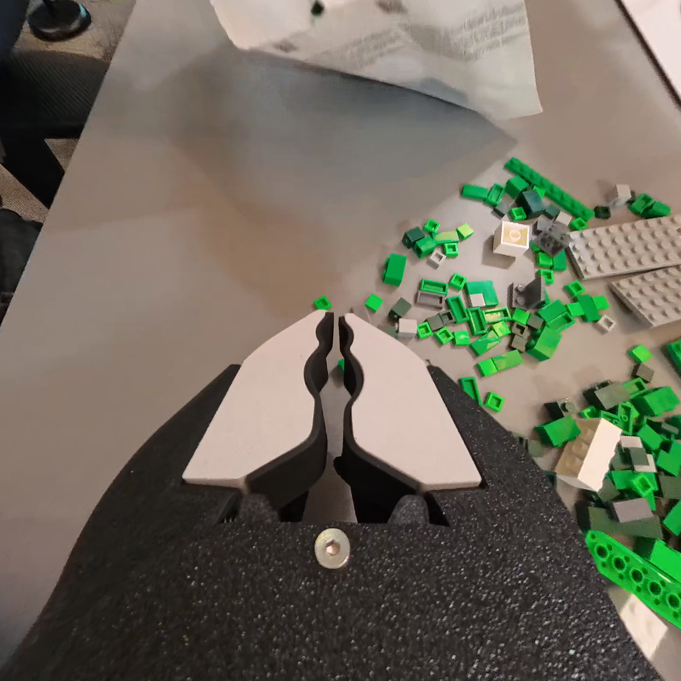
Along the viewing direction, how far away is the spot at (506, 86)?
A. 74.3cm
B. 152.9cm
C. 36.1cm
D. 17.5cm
D
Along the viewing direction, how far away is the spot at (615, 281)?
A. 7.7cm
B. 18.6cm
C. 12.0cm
B
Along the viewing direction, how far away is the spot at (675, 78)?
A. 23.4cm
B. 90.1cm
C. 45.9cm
A
